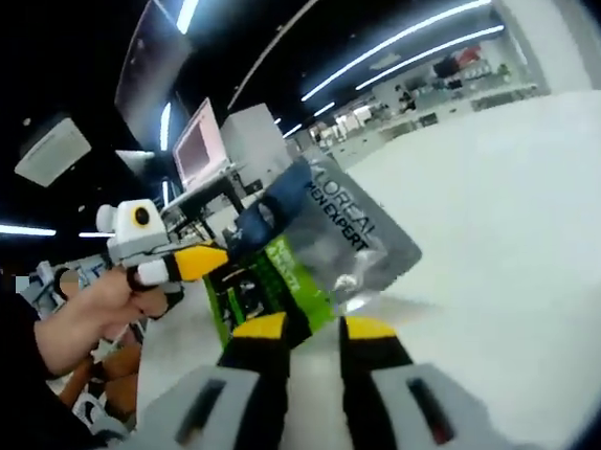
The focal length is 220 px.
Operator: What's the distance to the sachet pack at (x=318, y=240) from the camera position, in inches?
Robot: 5.6in
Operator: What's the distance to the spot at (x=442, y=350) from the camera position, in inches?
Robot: 3.2in
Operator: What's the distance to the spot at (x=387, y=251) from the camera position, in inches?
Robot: 4.9in
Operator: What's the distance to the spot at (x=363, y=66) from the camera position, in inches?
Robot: 151.6in
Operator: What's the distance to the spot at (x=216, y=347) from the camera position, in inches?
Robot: 7.1in
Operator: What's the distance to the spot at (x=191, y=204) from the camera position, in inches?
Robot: 22.4in
